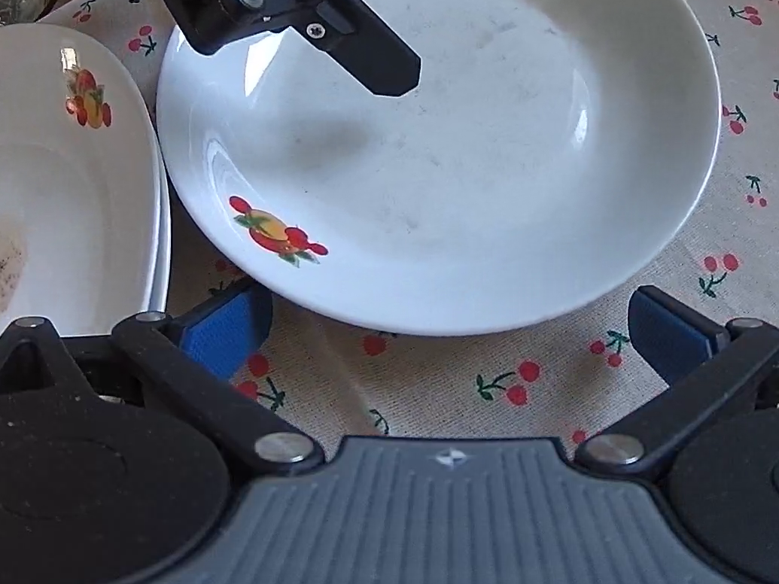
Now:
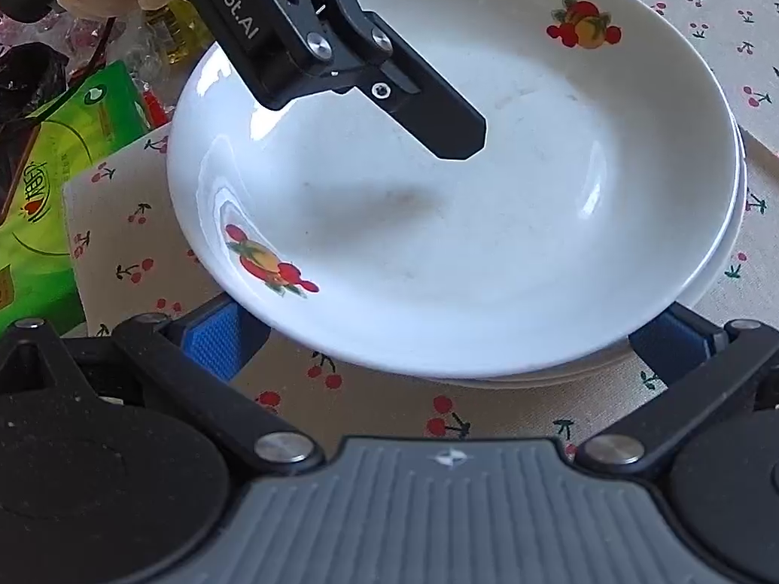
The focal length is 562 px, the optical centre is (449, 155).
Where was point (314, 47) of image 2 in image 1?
moved
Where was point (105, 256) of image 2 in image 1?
out of view
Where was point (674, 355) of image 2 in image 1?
on the gripper
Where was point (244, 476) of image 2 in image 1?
on the gripper
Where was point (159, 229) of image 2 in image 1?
out of view
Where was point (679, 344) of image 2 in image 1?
on the gripper
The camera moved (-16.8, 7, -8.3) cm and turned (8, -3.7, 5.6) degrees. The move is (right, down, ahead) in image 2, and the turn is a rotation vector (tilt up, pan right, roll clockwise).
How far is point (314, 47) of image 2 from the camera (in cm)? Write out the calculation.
Same point in image 1: it moved, so can't triangulate
Depth by eye ≈ 11.3 cm
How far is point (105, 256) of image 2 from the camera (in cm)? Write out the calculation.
Same point in image 1: out of view, so can't triangulate
Depth by eye ≈ 21.9 cm
